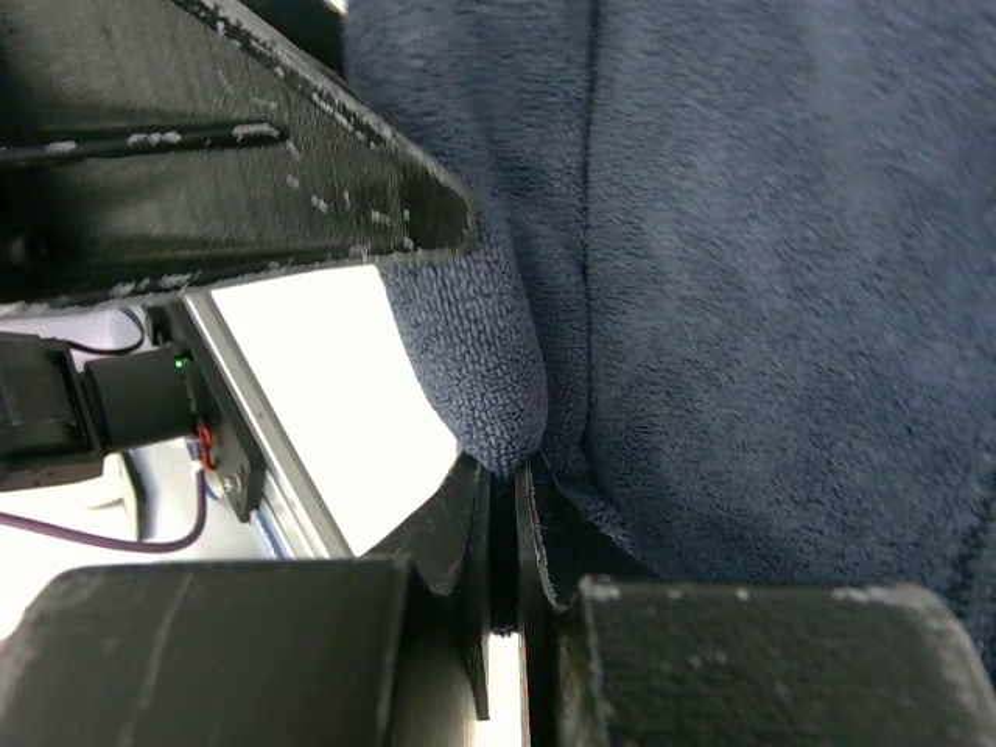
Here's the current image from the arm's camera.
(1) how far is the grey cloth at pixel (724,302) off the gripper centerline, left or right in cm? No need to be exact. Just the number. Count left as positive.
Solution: -4
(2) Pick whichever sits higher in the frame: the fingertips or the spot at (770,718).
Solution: the fingertips
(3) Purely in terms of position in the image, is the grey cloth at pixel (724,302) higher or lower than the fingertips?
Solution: higher
